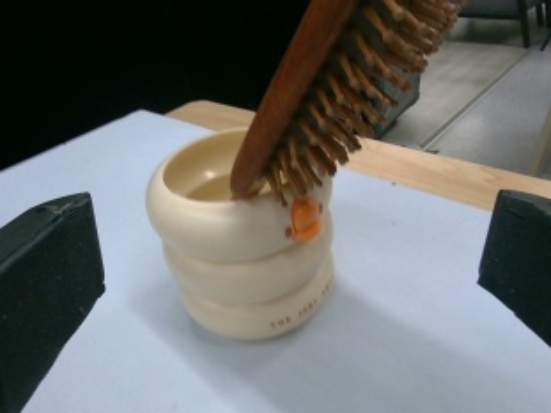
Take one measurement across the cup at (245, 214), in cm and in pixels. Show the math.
Real size ~ 12.8 cm
Edges: (214, 133), (291, 331)
Size in pixels = sqrt((291 - 214)**2 + (331 - 133)**2) = 212 px
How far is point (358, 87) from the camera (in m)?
0.125
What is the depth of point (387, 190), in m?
0.341
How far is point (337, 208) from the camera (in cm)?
32.8
